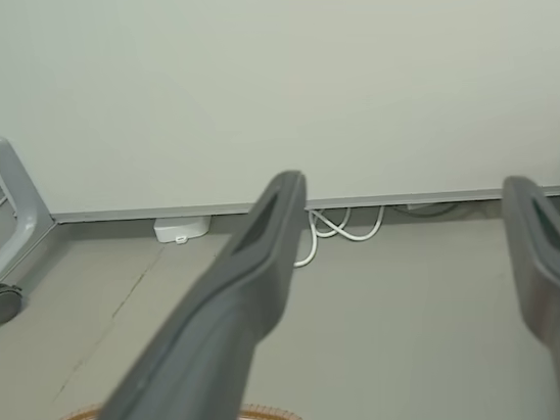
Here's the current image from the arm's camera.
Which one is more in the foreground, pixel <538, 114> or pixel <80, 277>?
pixel <538, 114>

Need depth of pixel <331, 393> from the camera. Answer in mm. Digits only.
668

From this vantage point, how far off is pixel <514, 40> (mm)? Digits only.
624

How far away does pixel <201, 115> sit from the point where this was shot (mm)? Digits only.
824

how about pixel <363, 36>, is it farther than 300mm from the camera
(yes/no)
yes

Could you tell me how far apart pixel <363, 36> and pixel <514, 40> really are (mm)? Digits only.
213

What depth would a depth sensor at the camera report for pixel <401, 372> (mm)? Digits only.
661

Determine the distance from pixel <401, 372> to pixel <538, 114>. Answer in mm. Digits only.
421

